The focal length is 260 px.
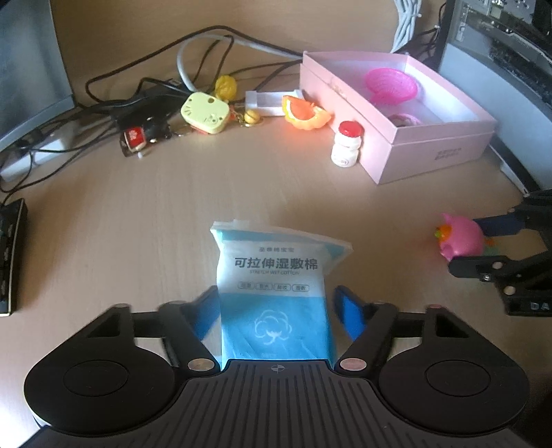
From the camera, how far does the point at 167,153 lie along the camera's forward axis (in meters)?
0.273

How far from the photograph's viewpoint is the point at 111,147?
0.287m

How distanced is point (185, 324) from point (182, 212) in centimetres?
16.3

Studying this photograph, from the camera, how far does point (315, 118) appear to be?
27.8 cm

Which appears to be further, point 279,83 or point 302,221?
point 279,83

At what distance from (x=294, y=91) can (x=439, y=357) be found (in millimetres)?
355

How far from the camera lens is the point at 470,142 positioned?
25.1cm

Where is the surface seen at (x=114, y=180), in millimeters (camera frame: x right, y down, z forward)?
(-193, -62, 252)

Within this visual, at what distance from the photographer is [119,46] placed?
254 millimetres

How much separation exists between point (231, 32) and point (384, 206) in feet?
1.050

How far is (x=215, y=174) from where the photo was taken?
9.94 inches

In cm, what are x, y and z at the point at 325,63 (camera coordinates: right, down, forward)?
(6.2, -24.4, 31.3)

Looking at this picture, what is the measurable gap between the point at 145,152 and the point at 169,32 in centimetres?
19.9

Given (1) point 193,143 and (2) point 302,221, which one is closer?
(2) point 302,221

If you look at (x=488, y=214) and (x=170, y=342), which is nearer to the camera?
(x=170, y=342)

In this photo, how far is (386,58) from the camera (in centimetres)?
32.8

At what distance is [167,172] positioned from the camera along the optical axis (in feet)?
0.839

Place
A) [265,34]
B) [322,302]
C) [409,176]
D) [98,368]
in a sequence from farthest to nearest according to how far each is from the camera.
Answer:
[265,34]
[409,176]
[322,302]
[98,368]

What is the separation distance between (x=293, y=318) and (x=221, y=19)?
0.403m

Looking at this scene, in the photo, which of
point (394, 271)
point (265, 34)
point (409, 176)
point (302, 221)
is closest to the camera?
point (394, 271)

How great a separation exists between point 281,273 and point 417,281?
0.415 ft

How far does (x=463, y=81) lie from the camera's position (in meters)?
0.290

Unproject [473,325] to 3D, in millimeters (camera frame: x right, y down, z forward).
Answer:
(163, 78, 166)
